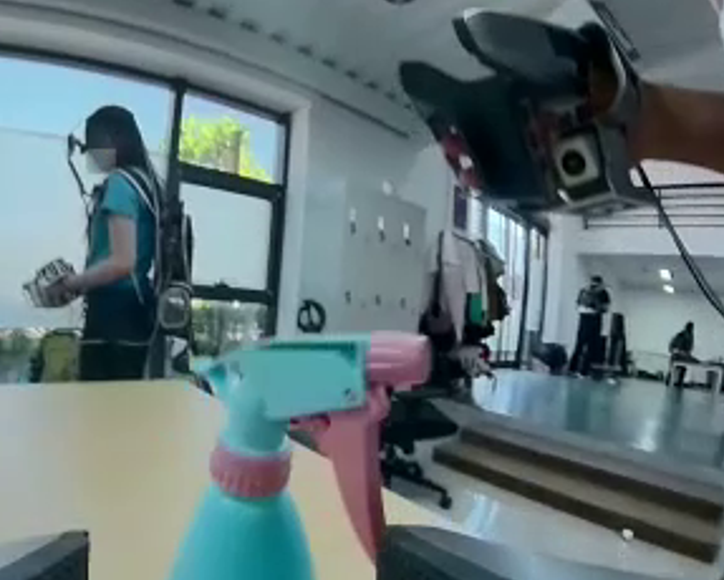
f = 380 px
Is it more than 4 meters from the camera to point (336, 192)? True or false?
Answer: False.
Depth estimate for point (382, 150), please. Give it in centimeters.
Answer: About 337.5 centimeters.
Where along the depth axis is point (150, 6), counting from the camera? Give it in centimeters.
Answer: About 170.7 centimeters.
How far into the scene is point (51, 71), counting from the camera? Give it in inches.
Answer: About 63.4 inches.
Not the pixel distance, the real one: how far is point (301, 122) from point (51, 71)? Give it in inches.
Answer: About 67.3 inches.
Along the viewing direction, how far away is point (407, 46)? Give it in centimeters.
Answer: About 250.7 centimeters.
